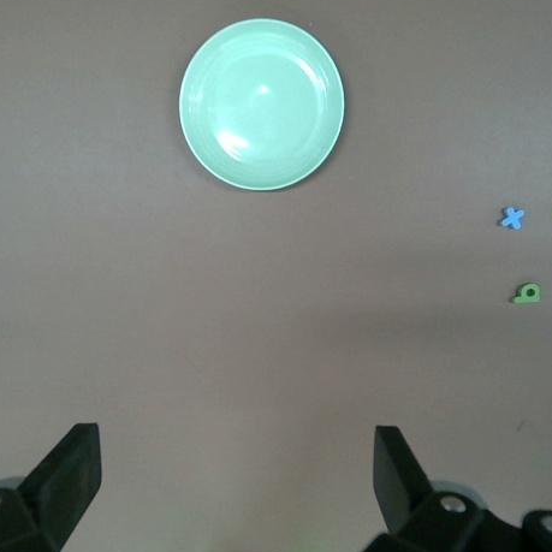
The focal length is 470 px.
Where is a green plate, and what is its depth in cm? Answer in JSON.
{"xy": [262, 104], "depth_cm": 58.1}
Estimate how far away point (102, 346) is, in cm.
64.3
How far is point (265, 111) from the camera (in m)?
0.582
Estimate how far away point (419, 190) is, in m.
0.595
